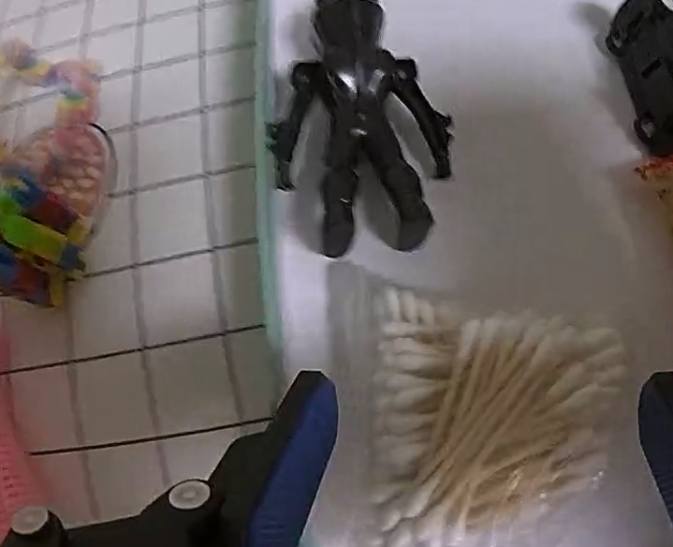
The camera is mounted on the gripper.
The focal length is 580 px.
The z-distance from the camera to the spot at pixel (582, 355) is 143 millimeters.
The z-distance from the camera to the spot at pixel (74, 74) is 215 millimeters.
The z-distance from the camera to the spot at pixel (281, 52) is 213 millimeters.
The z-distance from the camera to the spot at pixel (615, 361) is 143 millimeters.
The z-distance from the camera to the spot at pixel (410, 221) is 166 millimeters.
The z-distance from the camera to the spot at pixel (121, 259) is 193 millimeters.
